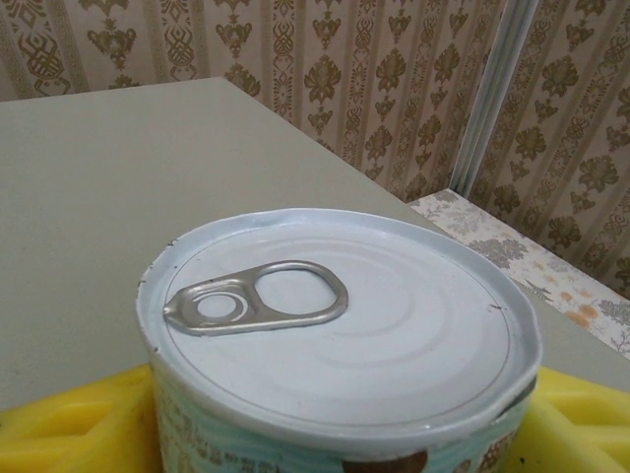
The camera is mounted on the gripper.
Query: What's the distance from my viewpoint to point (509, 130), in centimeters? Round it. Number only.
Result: 83
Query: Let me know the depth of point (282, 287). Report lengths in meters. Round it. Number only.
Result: 0.08
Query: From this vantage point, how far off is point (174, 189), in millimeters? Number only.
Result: 223
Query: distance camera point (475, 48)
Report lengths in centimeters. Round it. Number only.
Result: 74
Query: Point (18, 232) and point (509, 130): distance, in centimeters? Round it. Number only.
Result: 88
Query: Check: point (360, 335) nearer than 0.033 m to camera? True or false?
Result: False
